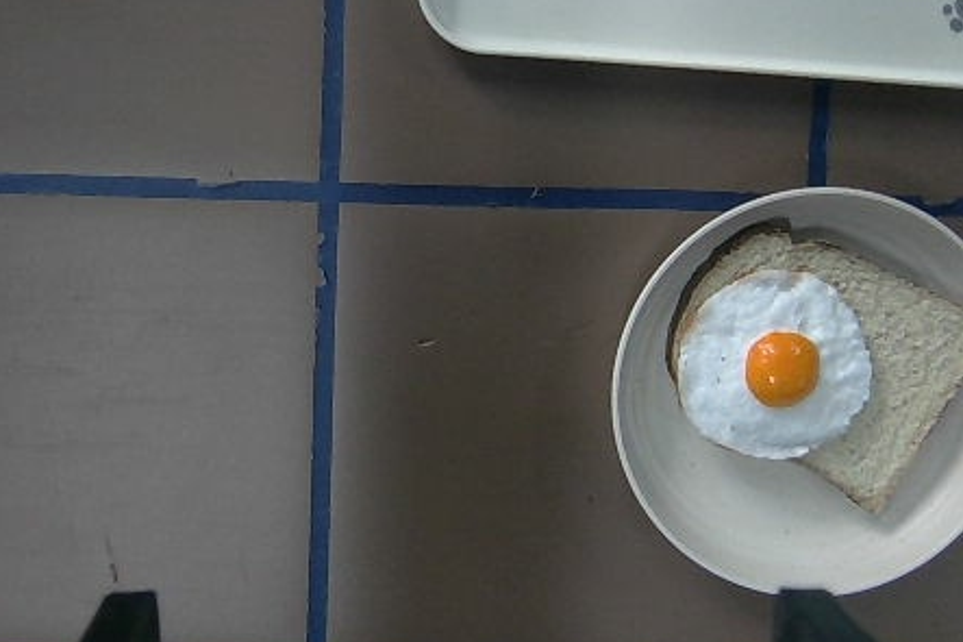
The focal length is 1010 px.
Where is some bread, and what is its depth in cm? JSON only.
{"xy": [927, 342], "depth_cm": 48.5}
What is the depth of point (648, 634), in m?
0.518
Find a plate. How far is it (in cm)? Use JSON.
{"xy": [761, 523], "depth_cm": 50.9}
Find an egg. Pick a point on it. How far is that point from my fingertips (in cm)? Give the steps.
Where the fingertips would meet: at (457, 616), depth ≈ 16.0 cm
Egg: at (772, 349), depth ≈ 47.4 cm
Forward = object depth - fingertip depth = 47.4 - 16.0 = 31.4 cm
Right of the fingertips ≈ 17.2 cm
Down from the fingertips ≈ -1.3 cm
Total distance = √(forward² + right² + down²) = √(31.4² + 17.2² + (-1.3)²) = 35.8 cm
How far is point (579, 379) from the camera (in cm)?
50.6
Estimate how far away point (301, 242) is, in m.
0.495
